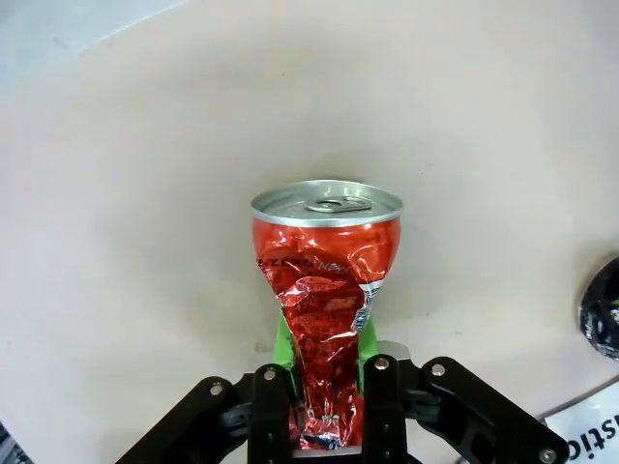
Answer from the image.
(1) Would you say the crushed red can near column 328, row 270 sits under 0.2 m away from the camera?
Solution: Yes
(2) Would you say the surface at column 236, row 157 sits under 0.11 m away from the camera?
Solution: No
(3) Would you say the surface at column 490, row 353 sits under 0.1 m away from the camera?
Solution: No
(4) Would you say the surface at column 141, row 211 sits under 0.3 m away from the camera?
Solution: Yes
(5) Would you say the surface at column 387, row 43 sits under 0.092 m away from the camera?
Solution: No
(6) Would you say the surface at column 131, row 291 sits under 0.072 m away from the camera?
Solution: No
